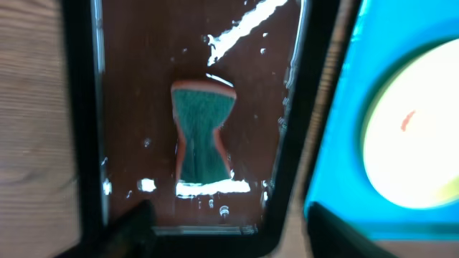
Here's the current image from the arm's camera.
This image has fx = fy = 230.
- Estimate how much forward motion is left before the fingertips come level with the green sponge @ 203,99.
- 11.0 cm.
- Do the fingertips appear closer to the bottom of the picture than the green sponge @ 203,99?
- Yes.
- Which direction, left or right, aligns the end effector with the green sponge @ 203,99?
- Left.
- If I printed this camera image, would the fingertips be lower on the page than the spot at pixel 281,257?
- No.
